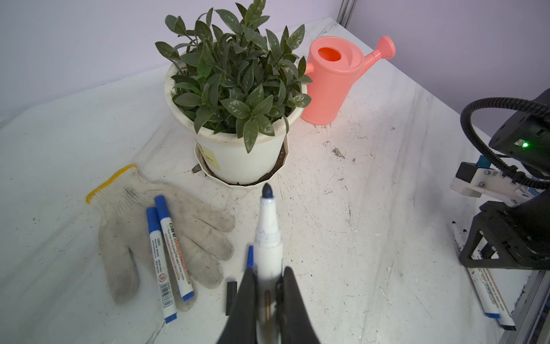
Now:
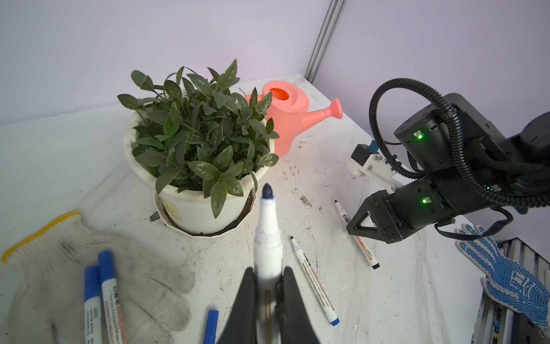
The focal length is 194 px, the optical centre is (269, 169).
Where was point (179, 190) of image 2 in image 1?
[214, 132]
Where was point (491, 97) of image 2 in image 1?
out of view
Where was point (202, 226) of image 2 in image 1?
[238, 176]
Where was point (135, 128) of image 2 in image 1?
[173, 78]
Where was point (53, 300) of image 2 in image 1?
[127, 232]
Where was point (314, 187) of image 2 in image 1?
[348, 139]
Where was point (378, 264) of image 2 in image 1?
[417, 214]
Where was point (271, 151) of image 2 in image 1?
[304, 93]
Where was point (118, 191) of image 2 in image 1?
[163, 148]
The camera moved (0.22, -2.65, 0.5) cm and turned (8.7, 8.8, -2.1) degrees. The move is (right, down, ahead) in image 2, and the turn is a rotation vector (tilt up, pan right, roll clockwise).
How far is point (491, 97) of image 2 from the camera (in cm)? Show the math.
Same point in image 1: out of view, so can't triangulate
Depth ~ 41.9 cm
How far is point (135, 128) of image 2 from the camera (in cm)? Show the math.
Same point in image 1: (173, 78)
Lens distortion: small, but non-square pixels can throw off triangulation
Depth ~ 20.6 cm
